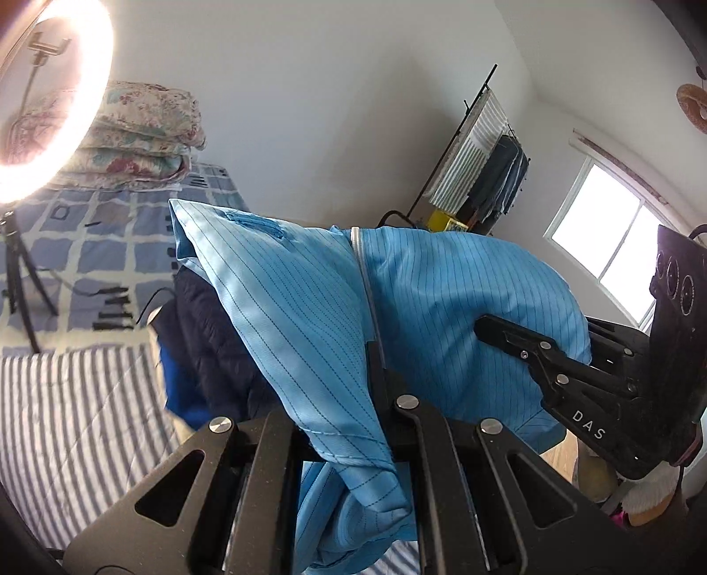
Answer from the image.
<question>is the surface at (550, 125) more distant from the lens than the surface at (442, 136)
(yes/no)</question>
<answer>yes</answer>
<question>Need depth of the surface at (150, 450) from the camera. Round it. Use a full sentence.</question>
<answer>Seen from the camera, the surface at (150, 450) lies at a depth of 0.2 meters.</answer>
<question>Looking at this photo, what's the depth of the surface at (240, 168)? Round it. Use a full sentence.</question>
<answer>The distance from the camera to the surface at (240, 168) is 1.2 meters.</answer>
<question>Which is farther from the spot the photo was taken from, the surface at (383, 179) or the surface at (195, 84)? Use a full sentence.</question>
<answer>For the surface at (383, 179) versus the surface at (195, 84), the deeper object is the surface at (383, 179).</answer>
